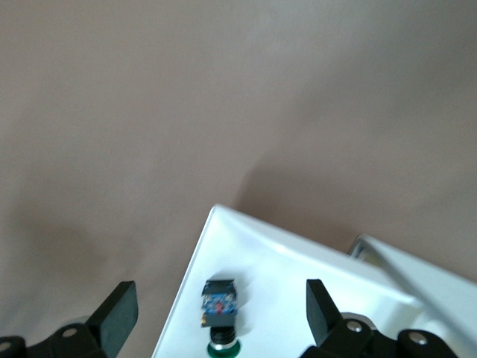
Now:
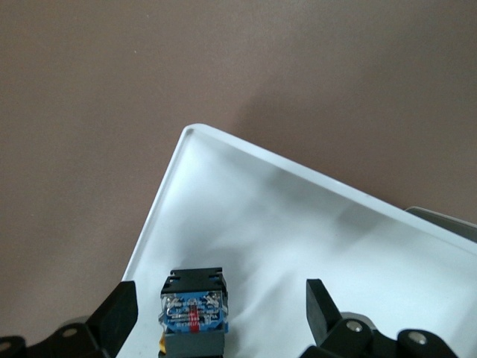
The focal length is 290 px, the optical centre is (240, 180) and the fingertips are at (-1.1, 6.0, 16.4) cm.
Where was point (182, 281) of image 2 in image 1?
[212, 287]
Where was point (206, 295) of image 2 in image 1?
[225, 295]
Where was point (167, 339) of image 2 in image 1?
[205, 317]
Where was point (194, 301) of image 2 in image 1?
[219, 298]
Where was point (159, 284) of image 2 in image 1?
[199, 287]
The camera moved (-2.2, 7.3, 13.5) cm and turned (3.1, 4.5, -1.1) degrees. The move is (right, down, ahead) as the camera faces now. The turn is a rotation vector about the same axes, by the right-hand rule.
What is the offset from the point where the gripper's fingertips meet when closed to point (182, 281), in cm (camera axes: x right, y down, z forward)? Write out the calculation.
In image 1: (212, 287)
Lens distortion: small
Without the rotation = (212, 287) rotated by (-3.1, -4.5, 1.1) degrees = (186, 306)
Disparity in y = 306 − 281 = 25 px
Pixels from centre = 306 − 180 = 126 px
Depth = (focal length × move down − pixels from centre × move ahead) / disparity = (290 × 7.3 − 126 × 13.5) / 25 = (2117 − 1701) / 25 = 416 / 25 = 16.6 cm
Right of the camera = (x − centre x) × depth / focal length = (182 − 240) × 16.6 / 290 = -3.3 cm
Down from the camera = (y − centre y) × depth / focal length = (281 − 180) × 16.6 / 290 = 5.8 cm
Offset = (right, down, depth) − fingertips = (-3.3, 5.8, 16.6) − (-1.1, 6.0, 16.4) = (-2.2, -0.2, 0.2) cm
Between the fingers? maybe
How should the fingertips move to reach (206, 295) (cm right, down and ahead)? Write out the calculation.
In image 1: (225, 295)
Lens distortion: small
Without the rotation = (225, 295) rotated by (-3.1, -4.5, 1.1) degrees = (199, 314)
Disparity in y = 314 − 295 = 19 px
Pixels from centre = 314 − 180 = 134 px
Depth = (focal length × move down − pixels from centre × move ahead) / disparity = (290 × 7.3 − 134 × 13.5) / 19 = (2117 − 1809) / 19 = 308 / 19 = 16.2 cm
Right of the camera = (x − centre x) × depth / focal length = (206 − 240) × 16.2 / 290 = -1.9 cm
Down from the camera = (y − centre y) × depth / focal length = (295 − 180) × 16.2 / 290 = 6.4 cm
Offset = (right, down, depth) − fingertips = (-1.9, 6.4, 16.2) − (-1.1, 6.0, 16.4) = (-0.8, 0.4, -0.2) cm
Between the fingers? yes
